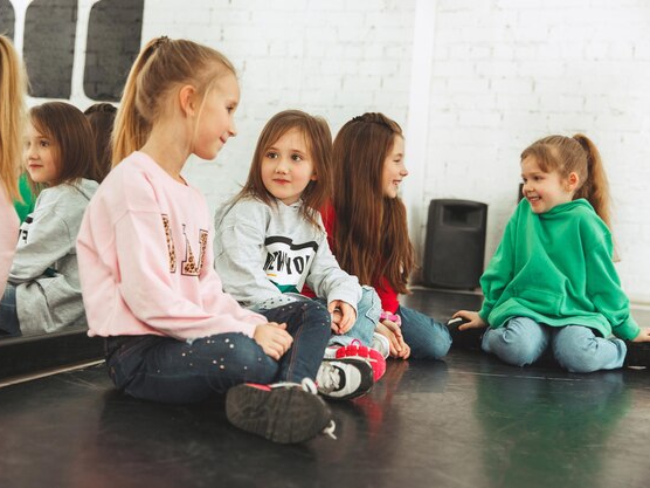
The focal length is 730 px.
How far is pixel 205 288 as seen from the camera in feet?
4.61

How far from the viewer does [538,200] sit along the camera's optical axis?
236 cm

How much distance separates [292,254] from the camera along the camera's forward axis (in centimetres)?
186

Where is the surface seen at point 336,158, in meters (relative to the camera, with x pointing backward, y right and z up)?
(-2.25, 0.03, 0.26)

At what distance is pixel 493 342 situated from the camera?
2.23 m

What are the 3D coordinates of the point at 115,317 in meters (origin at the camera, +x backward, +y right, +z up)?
(-1.29, -0.37, -0.13)

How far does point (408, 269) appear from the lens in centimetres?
223

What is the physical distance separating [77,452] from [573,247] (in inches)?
66.4

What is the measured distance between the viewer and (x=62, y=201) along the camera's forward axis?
189cm

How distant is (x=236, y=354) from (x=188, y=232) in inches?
9.9

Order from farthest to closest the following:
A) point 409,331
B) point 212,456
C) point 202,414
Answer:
point 409,331 → point 202,414 → point 212,456

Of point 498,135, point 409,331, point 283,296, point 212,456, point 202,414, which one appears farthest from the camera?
point 498,135

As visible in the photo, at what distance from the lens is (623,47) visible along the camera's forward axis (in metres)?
4.72

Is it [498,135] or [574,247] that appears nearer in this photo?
[574,247]

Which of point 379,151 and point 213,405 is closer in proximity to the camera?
point 213,405

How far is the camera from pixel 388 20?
413 cm

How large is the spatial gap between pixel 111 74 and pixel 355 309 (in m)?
1.75

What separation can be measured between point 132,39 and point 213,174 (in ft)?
2.80

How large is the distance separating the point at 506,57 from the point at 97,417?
4.28m

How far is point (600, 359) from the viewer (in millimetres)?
2146

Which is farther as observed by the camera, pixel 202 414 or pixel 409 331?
pixel 409 331

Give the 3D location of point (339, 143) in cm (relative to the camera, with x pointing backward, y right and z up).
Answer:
(-229, 5, 32)

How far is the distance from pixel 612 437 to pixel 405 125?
296cm
